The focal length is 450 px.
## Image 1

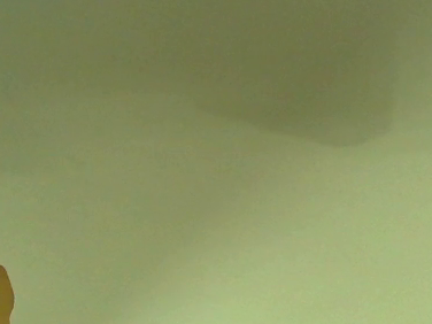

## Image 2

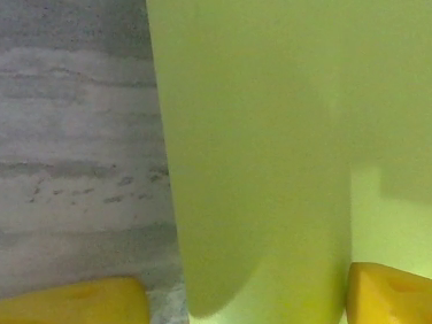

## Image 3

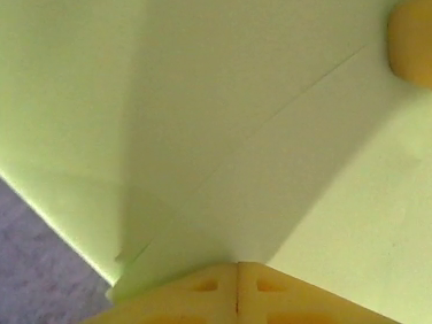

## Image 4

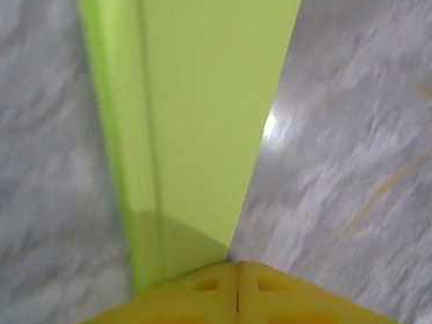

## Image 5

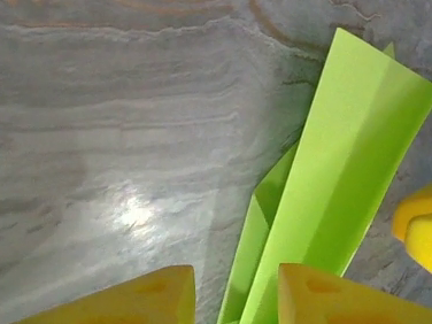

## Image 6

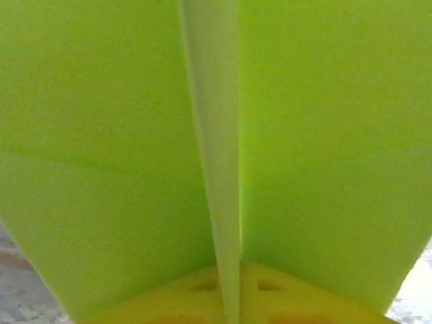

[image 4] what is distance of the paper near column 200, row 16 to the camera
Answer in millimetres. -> ~77 mm
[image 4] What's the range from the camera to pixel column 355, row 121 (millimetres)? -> ~102 mm
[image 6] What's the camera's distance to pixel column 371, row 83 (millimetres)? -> ~80 mm
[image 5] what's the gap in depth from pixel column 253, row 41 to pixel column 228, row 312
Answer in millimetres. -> ~25 mm
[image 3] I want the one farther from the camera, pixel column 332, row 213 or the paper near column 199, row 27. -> Pixel column 332, row 213
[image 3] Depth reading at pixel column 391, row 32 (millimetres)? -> ~91 mm
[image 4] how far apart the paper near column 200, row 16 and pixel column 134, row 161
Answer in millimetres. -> ~27 mm
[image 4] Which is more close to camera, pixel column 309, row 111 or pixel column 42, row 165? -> Pixel column 42, row 165
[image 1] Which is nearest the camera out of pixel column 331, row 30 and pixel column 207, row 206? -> Pixel column 331, row 30
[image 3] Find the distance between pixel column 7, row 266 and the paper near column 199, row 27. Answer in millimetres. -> ~49 mm
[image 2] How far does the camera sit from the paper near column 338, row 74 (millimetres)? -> ~83 mm
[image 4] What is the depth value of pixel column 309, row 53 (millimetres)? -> ~90 mm
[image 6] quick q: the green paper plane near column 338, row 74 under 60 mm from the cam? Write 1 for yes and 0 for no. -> 0
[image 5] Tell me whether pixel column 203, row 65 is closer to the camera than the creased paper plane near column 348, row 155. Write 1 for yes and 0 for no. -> 1
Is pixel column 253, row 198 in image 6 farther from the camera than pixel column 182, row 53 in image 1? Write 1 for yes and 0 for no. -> 0
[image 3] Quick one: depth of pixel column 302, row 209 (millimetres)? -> ~95 mm
